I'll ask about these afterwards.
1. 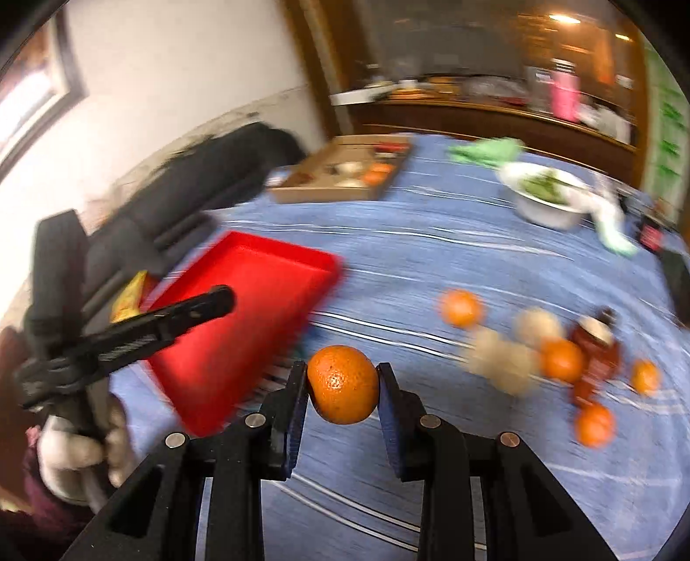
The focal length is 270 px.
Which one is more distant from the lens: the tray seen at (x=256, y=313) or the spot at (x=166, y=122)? the spot at (x=166, y=122)
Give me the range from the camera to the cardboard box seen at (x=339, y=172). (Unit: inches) 20.9 inches
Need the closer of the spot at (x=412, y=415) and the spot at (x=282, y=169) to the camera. the spot at (x=412, y=415)
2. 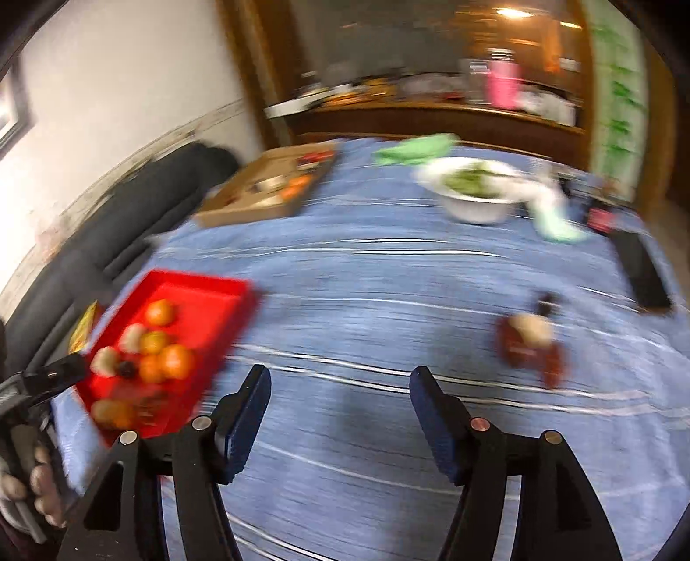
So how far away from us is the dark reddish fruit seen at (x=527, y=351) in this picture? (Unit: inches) 6.4 inches
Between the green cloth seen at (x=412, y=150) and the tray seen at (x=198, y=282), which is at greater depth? the green cloth
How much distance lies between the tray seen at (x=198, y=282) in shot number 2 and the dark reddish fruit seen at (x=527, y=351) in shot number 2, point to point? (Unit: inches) 14.3 inches
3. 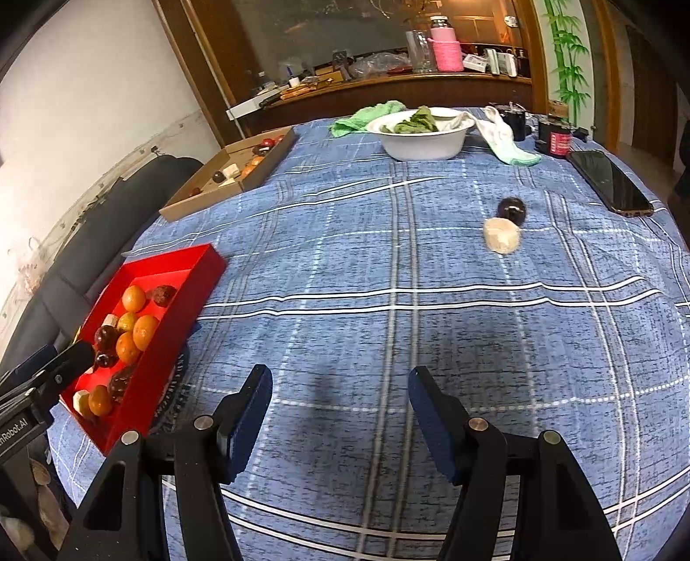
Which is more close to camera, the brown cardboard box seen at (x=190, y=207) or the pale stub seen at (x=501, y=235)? the pale stub
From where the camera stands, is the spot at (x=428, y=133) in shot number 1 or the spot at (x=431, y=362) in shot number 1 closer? the spot at (x=431, y=362) in shot number 1
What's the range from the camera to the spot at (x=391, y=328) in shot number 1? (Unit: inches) 9.7 inches
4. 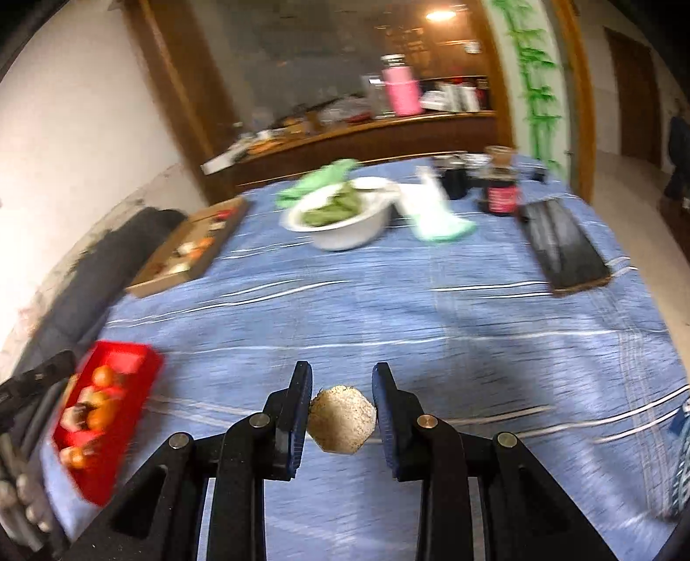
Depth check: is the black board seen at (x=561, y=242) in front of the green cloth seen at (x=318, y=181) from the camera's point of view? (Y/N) Y
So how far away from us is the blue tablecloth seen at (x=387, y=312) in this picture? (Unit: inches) 9.4 inches
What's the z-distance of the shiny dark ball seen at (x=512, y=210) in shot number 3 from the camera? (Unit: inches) 7.7 inches
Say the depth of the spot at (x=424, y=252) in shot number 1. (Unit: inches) 12.2 inches
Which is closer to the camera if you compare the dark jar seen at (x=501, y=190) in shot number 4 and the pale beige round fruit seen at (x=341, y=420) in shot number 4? the pale beige round fruit
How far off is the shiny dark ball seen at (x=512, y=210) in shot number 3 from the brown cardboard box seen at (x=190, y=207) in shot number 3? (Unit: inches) 18.3 inches
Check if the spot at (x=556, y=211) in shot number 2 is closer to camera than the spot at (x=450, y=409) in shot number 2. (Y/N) N
